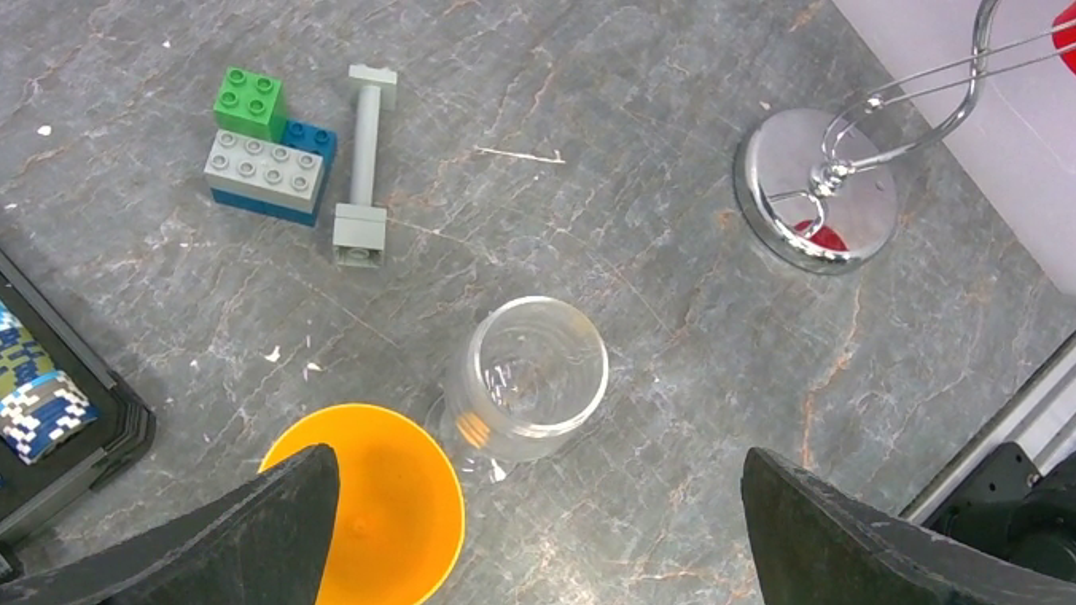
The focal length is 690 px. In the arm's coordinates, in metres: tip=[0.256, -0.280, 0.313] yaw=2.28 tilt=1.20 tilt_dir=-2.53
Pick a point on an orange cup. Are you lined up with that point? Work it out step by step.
Orange cup: pixel (398, 537)
Going straight down, the gripper lands at: (430, 551)
Offset right in the picture: about -0.021 m
Offset up in the picture: about 0.006 m
Picture right, in the arm's axes = (cos(yaw), sin(yaw)) = (cos(2.28), sin(2.28)) = (-0.651, 0.759)
Picture up, in the arm's axes = (-sin(yaw), cos(yaw)) = (-0.759, -0.651)
Move = offset right * picture right + offset up * picture up = -0.021 * (-0.651, 0.759) + 0.006 * (-0.759, -0.651) = (0.009, -0.020) m
Target = tip + move = (0.256, -0.280) + (0.009, -0.020) = (0.265, -0.300) m
Length of the move = sqrt(0.009^2 + (-0.020)^2) = 0.022 m
Lined up (within 0.02 m)? 0.022 >= 0.02, so no
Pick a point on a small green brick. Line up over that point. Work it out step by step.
Small green brick: pixel (247, 109)
Going straight down, the gripper lands at: (430, 551)
Offset right in the picture: about -0.125 m
Offset up in the picture: about 0.252 m
Picture right, in the arm's axes = (cos(yaw), sin(yaw)) = (cos(2.28), sin(2.28)) = (-0.651, 0.759)
Picture up, in the arm's axes = (-sin(yaw), cos(yaw)) = (-0.759, -0.651)
Move = offset right * picture right + offset up * picture up = -0.125 * (-0.651, 0.759) + 0.252 * (-0.759, -0.651) = (-0.110, -0.259) m
Target = tip + move = (0.256, -0.280) + (-0.110, -0.259) = (0.146, -0.539) m
Length of the move = sqrt((-0.110)^2 + (-0.259)^2) = 0.281 m
Lined up already (within 0.02 m)? 0.281 >= 0.02, so no
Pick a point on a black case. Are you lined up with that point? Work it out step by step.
Black case: pixel (42, 486)
Going straight down, the gripper lands at: (430, 551)
Offset right in the picture: about -0.197 m
Offset up in the picture: about 0.027 m
Picture right, in the arm's axes = (cos(yaw), sin(yaw)) = (cos(2.28), sin(2.28)) = (-0.651, 0.759)
Picture up, in the arm's axes = (-sin(yaw), cos(yaw)) = (-0.759, -0.651)
Move = offset right * picture right + offset up * picture up = -0.197 * (-0.651, 0.759) + 0.027 * (-0.759, -0.651) = (0.108, -0.167) m
Target = tip + move = (0.256, -0.280) + (0.108, -0.167) = (0.364, -0.447) m
Length of the move = sqrt(0.108^2 + (-0.167)^2) = 0.199 m
Lined up (within 0.02 m)? 0.199 >= 0.02, so no
